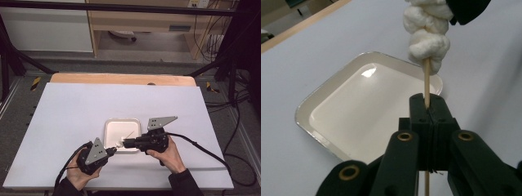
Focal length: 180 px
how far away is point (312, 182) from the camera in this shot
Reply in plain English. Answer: Estimated at 0.191 meters.
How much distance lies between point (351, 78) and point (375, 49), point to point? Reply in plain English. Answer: Best guess: 0.077 meters.
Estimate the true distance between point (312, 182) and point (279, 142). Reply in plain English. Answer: About 0.078 meters, straight-line.
